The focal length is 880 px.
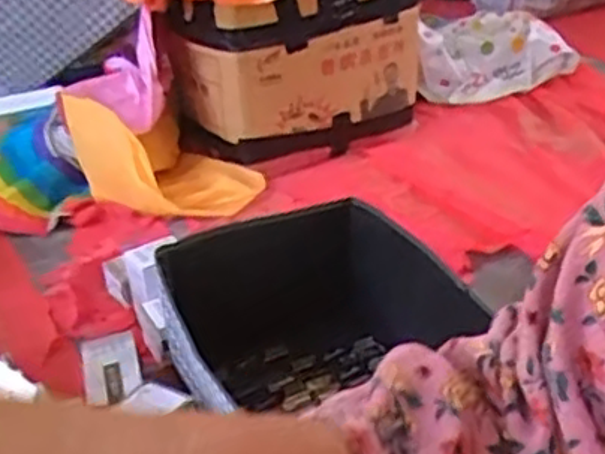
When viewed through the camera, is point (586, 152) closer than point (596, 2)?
Yes

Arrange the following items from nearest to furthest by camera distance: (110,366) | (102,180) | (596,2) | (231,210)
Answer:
(110,366), (102,180), (231,210), (596,2)

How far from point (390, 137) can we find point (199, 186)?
1.365 feet

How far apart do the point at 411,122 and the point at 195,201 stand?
507 millimetres

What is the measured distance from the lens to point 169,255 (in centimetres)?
109.2

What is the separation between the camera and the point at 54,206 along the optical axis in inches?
61.83

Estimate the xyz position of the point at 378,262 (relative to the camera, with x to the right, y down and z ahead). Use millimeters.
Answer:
(105, 50, 1226)

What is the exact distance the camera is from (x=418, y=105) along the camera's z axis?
72.65 inches

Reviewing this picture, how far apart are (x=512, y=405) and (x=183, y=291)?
2.763 feet

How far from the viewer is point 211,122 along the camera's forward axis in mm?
1693

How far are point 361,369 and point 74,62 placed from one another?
3.316 feet

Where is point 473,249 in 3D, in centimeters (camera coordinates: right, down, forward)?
(26.9, 3.5, 138.5)

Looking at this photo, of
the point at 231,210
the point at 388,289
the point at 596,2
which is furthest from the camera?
the point at 596,2

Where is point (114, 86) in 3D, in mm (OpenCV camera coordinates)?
(-355, -266, 1680)

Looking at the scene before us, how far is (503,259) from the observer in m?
1.398

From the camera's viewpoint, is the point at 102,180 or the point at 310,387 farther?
the point at 102,180

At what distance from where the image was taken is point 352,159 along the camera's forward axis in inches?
67.22

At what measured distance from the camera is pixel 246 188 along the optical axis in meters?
1.601

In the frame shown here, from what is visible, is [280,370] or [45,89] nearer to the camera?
[280,370]

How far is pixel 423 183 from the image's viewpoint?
1621 millimetres

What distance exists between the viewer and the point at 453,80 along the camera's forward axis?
2.021 m

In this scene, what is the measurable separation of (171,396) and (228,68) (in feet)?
2.381

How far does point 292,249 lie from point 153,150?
541 mm
